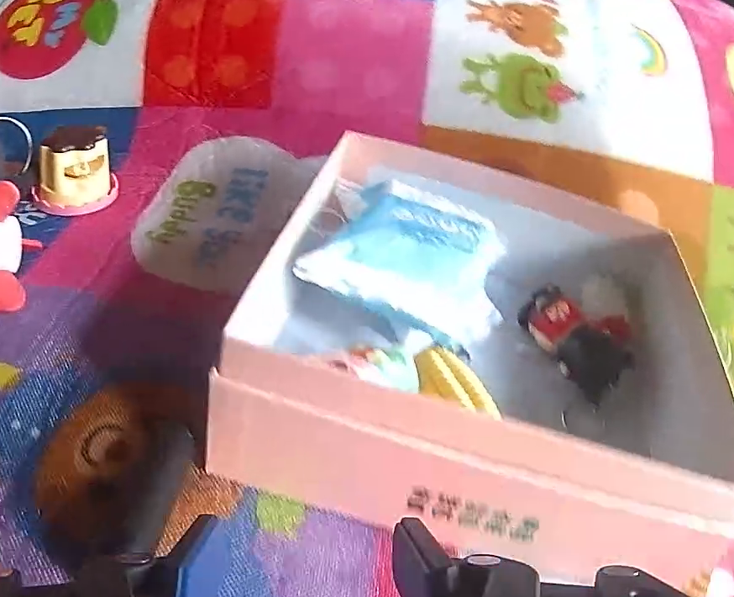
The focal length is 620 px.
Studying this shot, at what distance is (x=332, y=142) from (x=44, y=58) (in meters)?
0.249

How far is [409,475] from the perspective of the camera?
20.3cm

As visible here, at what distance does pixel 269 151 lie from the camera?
41.3cm

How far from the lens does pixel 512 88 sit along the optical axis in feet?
1.283

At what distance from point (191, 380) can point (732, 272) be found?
13.76 inches

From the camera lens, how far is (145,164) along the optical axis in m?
0.411

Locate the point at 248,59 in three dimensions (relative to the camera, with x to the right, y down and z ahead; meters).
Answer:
(-0.078, -0.167, 0.406)

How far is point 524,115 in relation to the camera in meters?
0.390

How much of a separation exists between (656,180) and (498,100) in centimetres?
11.7

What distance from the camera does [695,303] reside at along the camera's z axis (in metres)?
0.281

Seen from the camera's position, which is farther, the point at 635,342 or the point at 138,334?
the point at 635,342

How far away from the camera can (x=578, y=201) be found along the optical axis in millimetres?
343

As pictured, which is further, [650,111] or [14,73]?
[14,73]

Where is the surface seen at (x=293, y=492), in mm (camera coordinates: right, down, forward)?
(-27, 71, 222)

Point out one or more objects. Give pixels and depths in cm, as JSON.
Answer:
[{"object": "pink box", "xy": [466, 463], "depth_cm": 19.3}]

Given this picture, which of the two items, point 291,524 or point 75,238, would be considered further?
point 75,238

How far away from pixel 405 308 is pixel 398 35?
0.746 feet

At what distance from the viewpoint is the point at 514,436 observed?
0.187m
